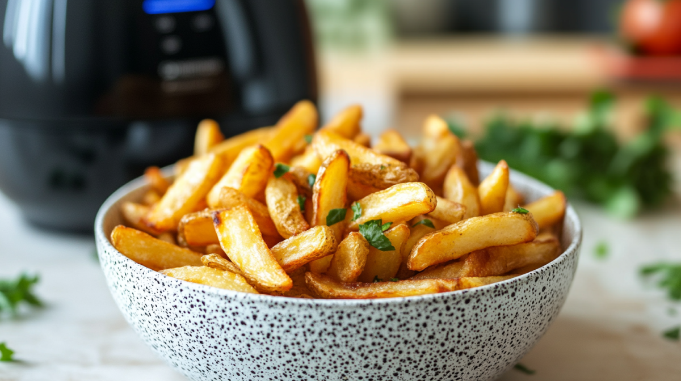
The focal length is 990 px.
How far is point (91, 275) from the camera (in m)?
0.487
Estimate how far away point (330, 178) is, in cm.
35.9
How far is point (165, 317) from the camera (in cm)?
33.8
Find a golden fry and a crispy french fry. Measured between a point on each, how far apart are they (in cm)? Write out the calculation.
Golden fry: pixel (471, 238), depth ≈ 35.0 cm
Crispy french fry: pixel (375, 288), depth ≈ 33.4 cm
Gap across the image ≈ 3.8 cm
Depth gap = 35.0 - 33.4 = 1.6 cm
Total distance = √(gap across the image² + depth gap²) = √(3.8² + 1.6²) = 4.1 cm
